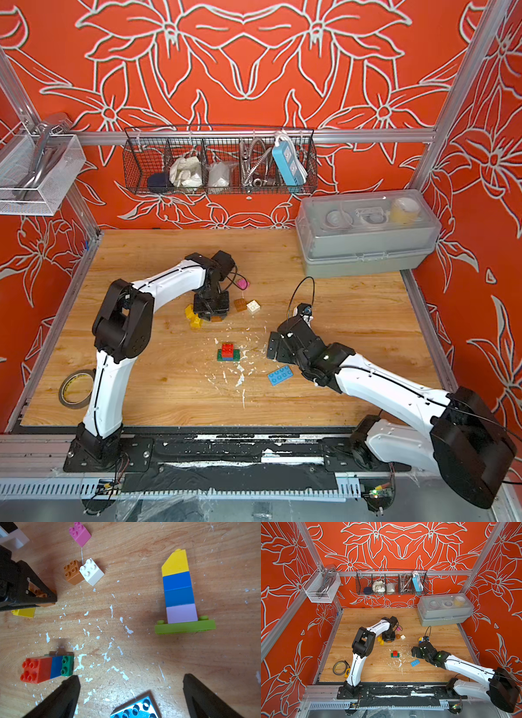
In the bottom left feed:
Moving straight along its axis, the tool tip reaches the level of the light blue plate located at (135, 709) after 1.6 centimetres.
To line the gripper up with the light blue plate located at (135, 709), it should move 0.5 centimetres to the right and 7.6 centimetres down.
